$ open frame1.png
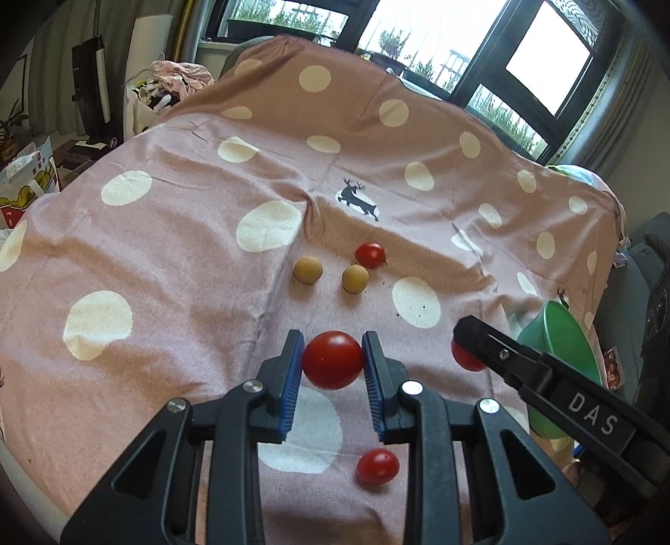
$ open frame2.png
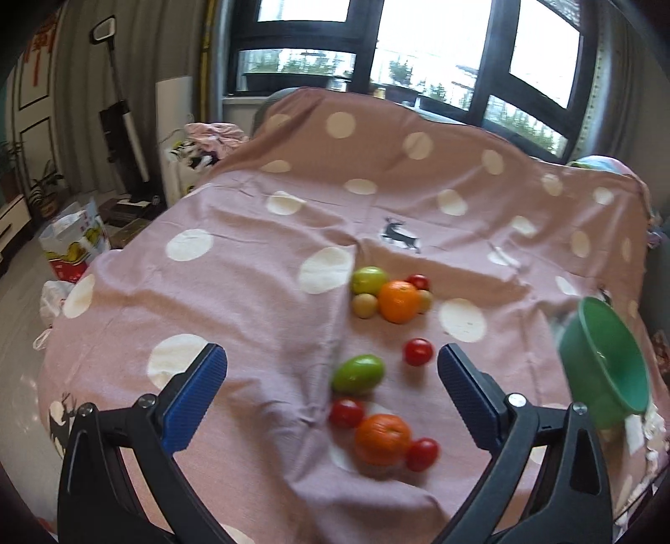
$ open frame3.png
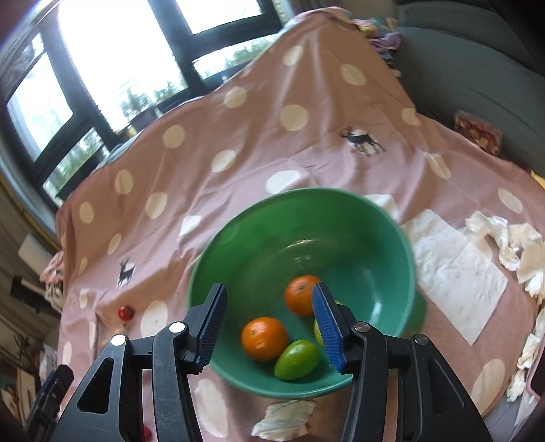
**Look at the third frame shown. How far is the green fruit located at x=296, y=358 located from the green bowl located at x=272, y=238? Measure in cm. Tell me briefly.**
Straight line: 15.1 cm.

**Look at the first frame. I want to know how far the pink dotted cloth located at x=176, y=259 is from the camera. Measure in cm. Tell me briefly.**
19.7 cm from the camera.

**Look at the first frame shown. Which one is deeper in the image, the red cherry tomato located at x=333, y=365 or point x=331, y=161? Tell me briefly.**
Point x=331, y=161 sits farther back.

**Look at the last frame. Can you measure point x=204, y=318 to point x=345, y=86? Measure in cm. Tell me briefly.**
~51.4 cm

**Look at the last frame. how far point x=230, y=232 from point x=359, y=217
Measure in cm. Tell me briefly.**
About 14.3 cm, straight-line.

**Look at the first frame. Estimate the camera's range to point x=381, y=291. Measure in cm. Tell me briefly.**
That's 27.1 cm.

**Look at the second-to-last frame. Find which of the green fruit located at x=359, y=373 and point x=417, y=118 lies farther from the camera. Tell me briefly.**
Point x=417, y=118 is farther.

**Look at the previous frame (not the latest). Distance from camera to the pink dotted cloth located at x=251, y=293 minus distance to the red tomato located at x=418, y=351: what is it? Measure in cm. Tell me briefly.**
4.9 cm behind.

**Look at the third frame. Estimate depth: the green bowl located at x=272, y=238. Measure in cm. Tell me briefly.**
Looks like 26.7 cm.

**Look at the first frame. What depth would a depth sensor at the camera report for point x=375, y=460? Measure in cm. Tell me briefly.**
The depth is 13.5 cm.

